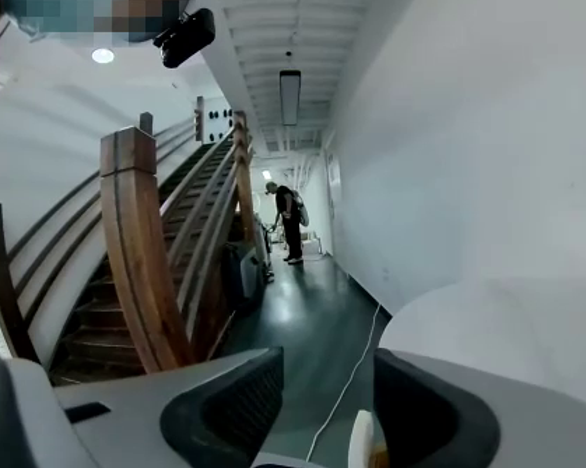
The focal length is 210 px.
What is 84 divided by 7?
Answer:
It is 12.
Which has the larger distance to the camera, the point at 435,90 or the point at 361,211? Answer in a sentence.
Answer:
Seen from the camera, of the point at 435,90 and the point at 361,211 the further one is the point at 361,211.
Which of these two is further from the camera: the point at 402,162, the brown wooden staircase at 141,250? Answer in a sentence.
Answer:
Of the two, the point at 402,162 and the brown wooden staircase at 141,250, the farther is the point at 402,162.
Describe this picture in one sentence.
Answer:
A wide-angle view from between two dark gripper jaws shows a white hallway with a dark shiny floor, a wooden staircase on the left and a person standing further back.
Distance between the brown wooden staircase at 141,250 and the point at 308,302 please
Answer in a sentence.
Answer:
Going straight from the brown wooden staircase at 141,250 to the point at 308,302 covers 1.89 m.
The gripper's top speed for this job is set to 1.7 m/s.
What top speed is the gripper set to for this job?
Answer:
The top speed is set to 1.7 m/s.
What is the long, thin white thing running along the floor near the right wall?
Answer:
It looks like a white cable or cord.
